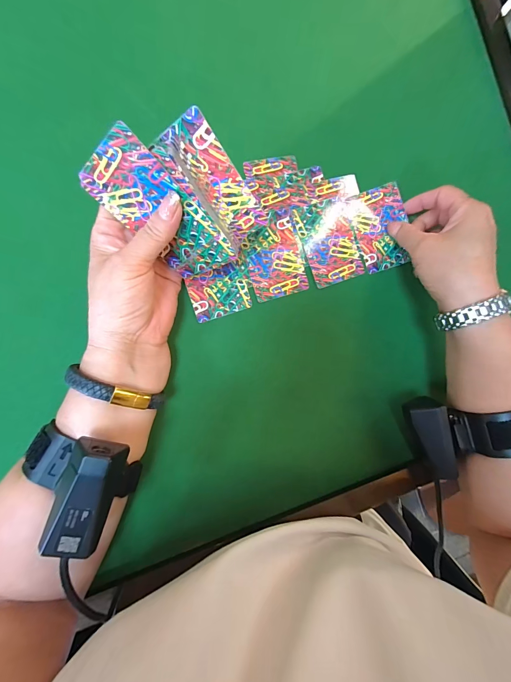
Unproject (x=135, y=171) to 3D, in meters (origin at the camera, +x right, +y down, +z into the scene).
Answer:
(-0.080, -0.114, 0.198)

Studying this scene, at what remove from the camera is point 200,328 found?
0.953ft

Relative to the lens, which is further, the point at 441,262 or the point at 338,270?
the point at 338,270

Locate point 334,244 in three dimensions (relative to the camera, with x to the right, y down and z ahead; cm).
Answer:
(8.4, -10.2, 31.3)

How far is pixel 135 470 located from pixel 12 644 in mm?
110

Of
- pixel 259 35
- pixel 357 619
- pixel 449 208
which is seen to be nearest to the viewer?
pixel 357 619

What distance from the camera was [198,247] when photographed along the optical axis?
0.777ft

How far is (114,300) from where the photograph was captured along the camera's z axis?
209 mm

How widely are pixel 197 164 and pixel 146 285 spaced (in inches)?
3.57

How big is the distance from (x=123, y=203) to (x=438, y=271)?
261 millimetres

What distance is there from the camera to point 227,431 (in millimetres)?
289

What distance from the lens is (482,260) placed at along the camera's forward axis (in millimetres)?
244

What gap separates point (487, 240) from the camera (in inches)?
9.72

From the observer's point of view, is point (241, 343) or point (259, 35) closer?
point (241, 343)

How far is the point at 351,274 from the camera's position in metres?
0.315

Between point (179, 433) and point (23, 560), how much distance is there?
0.131m

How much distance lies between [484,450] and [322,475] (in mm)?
141

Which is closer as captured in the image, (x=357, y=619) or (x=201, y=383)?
(x=357, y=619)

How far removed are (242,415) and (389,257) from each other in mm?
231

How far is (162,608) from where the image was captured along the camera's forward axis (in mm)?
183

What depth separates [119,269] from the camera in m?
0.207

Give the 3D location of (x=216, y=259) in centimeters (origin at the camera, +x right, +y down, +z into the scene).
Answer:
(-3.3, -6.8, 24.5)

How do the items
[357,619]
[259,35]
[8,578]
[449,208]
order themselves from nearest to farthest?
[357,619], [8,578], [449,208], [259,35]
